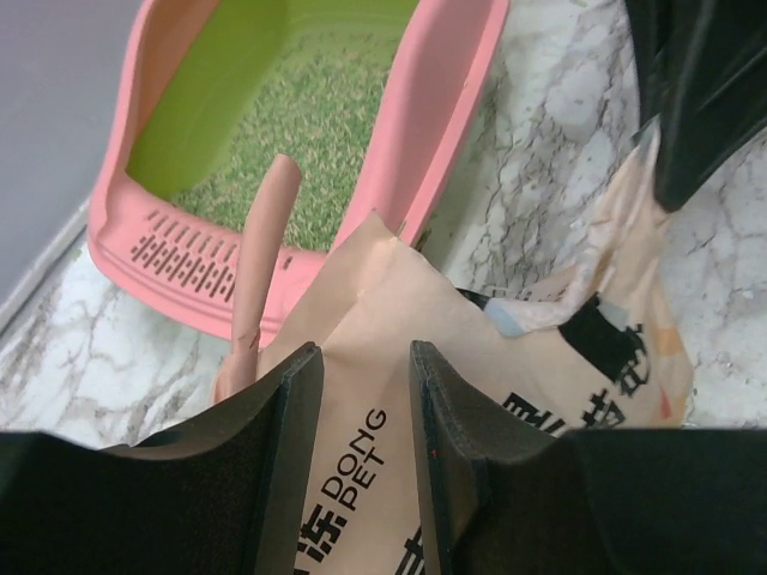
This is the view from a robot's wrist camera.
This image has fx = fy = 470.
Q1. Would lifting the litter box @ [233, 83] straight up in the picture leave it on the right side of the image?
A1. No.

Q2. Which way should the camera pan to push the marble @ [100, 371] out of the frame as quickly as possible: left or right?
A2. Right.

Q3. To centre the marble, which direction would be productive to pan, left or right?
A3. Left.

